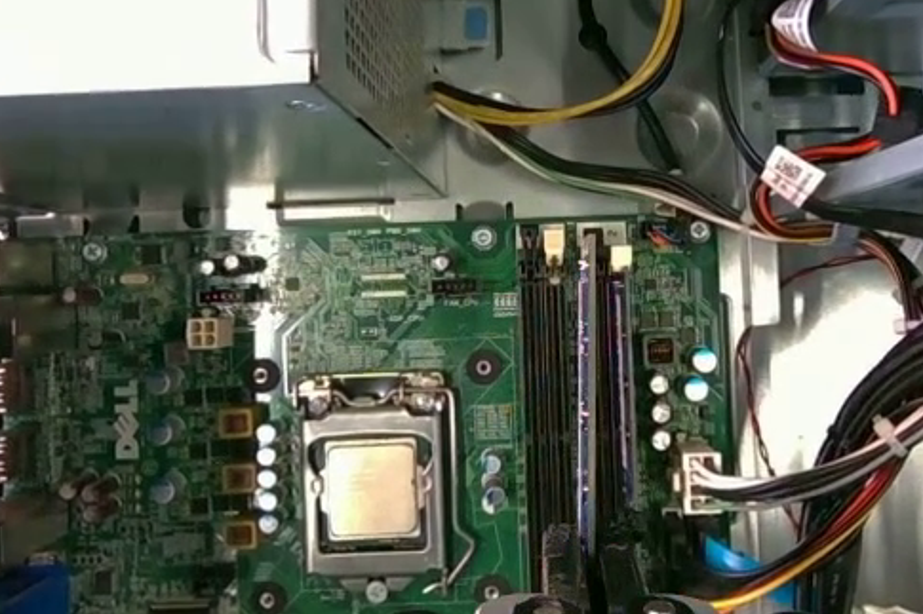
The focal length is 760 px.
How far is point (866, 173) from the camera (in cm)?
16.7
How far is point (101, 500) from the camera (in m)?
0.244
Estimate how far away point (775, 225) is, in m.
0.233
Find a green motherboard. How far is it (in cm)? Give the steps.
Position in the image: (227, 365)
Edges: (37, 476), (727, 445)
Apparent span = √((727 - 37)² + (476 - 445)²) = 691 px
Real span ≈ 23.2 cm
Depth = focal length × real span / apparent span = 760 × 23.2 / 691 = 25.5 cm
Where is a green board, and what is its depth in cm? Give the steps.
Position in the image: (349, 305)
Edges: (36, 478), (522, 453)
Apparent span = √((522 - 36)² + (478 - 453)²) = 487 px
Real span ≈ 16.4 cm
Depth = focal length × real span / apparent span = 760 × 16.4 / 487 = 25.6 cm
